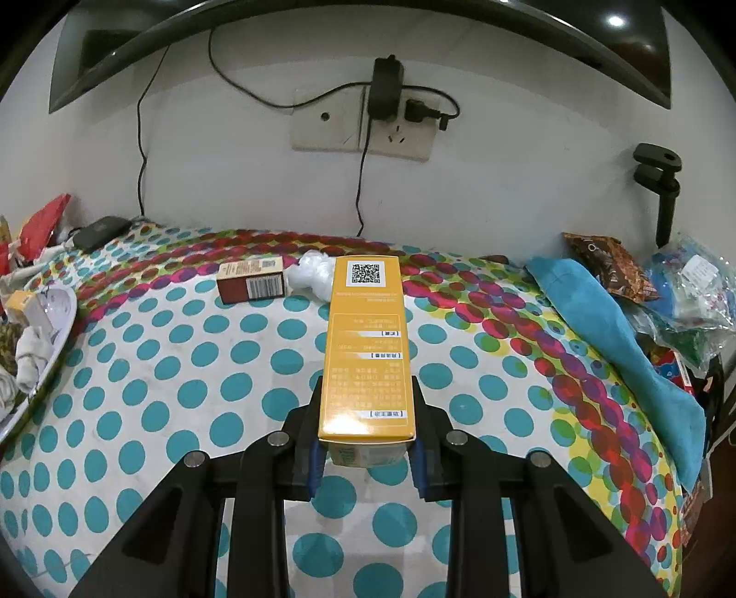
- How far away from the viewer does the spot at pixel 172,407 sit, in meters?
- About 0.15 m
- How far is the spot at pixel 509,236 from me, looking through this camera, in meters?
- About 0.34 m
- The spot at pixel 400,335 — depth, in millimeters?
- About 103 mm
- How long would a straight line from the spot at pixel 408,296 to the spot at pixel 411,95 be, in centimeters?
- About 23 cm
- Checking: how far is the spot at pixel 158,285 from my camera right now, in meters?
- About 0.25 m
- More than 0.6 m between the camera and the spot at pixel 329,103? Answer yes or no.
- No
